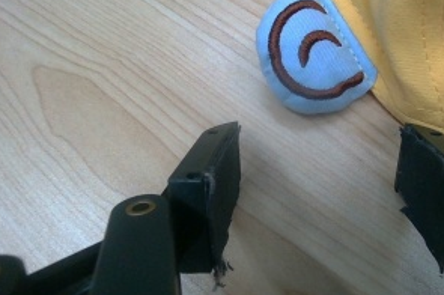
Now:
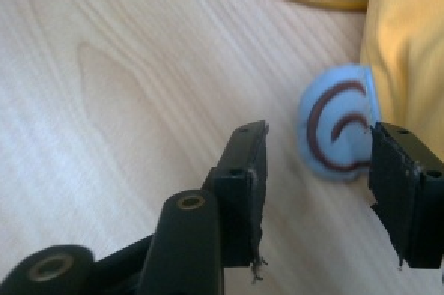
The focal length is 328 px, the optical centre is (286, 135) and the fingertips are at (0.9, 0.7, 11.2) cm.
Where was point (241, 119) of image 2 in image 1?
[207, 86]
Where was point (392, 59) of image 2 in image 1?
out of view
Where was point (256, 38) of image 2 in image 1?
[206, 12]
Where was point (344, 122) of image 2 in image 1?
[310, 42]
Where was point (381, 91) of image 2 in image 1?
[341, 4]
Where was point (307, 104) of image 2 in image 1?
[263, 36]
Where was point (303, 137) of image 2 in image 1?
[271, 73]
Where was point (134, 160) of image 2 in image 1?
[105, 157]
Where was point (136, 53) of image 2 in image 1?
[89, 60]
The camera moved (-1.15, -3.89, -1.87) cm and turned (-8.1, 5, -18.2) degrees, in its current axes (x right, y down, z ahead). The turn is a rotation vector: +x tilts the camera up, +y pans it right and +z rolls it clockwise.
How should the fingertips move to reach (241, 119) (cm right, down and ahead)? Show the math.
In image 1: (207, 86)
Lens distortion: small
Corrected for the turn = (207, 86) rotated by (8.1, -5, 18.2) degrees = (201, 8)
Parallax in y = 8 − 119 = -111 px
Pixels from centre = 8 − 135 = -127 px
Depth = (focal length × move down − pixels from centre × move ahead) / parallax = (328 × (-3.89) − (-127) × (-1.87)) / (-111) = (-1275.92 − 237.49) / (-111) = -1513.41 / (-111) = 13.6 cm
Right of the camera = (x − centre x) × depth / focal length = (241 − 286) × 13.6 / 328 = -1.9 cm
Down from the camera = (y − centre y) × depth / focal length = (119 − 135) × 13.6 / 328 = -0.7 cm
Offset = (right, down, depth) − fingertips = (-1.9, -0.7, 13.6) − (0.9, 0.7, 11.2) = (-2.8, -1.4, 2.4) cm
Between the fingers? no
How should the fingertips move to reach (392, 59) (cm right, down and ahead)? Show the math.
In image 1: out of view, so can't triangulate
Depth ≈ 14.4 cm
Right of the camera = (x − centre x) × depth / focal length = (392 − 286) × 14.4 / 328 = 4.7 cm
Down from the camera = (y − centre y) × depth / focal length = (59 − 135) × 14.4 / 328 = -3.3 cm
Offset = (right, down, depth) − fingertips = (4.7, -3.3, 14.4) − (0.9, 0.7, 11.2) = (3.8, -4.0, 3.2) cm
Between the fingers? no
